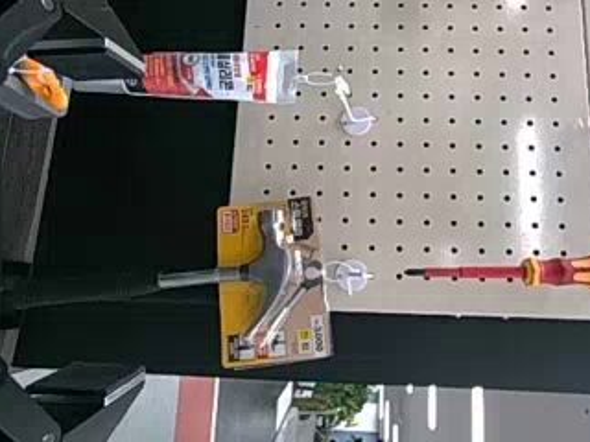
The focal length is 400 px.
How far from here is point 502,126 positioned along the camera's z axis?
1.389 feet

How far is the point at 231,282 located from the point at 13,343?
0.323 m

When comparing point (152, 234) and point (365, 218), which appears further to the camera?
point (152, 234)

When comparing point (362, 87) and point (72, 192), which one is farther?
point (72, 192)

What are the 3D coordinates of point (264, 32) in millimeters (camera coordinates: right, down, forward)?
(-35, -224, 477)

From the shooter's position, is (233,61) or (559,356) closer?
(233,61)

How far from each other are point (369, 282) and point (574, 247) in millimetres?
221

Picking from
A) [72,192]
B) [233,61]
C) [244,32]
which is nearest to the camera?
[233,61]

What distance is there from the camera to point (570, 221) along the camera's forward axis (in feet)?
1.307

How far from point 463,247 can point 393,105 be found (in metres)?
0.176

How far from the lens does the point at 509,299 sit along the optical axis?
395 mm

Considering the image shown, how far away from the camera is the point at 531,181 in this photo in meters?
0.410

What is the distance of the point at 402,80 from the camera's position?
44.6 cm

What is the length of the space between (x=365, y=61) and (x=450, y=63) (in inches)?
3.84

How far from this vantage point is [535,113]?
1.382 feet

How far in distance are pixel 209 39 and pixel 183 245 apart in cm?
25.3

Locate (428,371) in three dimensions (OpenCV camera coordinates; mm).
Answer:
(147, 165, 426)

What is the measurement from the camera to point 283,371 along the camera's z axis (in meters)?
0.444

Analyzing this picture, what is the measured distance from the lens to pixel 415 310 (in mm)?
405

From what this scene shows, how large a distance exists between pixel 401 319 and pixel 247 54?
31.6 centimetres

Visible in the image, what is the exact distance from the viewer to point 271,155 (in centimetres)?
45.1

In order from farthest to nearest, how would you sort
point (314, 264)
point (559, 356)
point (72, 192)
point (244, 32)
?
point (72, 192) → point (244, 32) → point (559, 356) → point (314, 264)

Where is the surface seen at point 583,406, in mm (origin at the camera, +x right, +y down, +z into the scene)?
(1859, 1201, 2391)
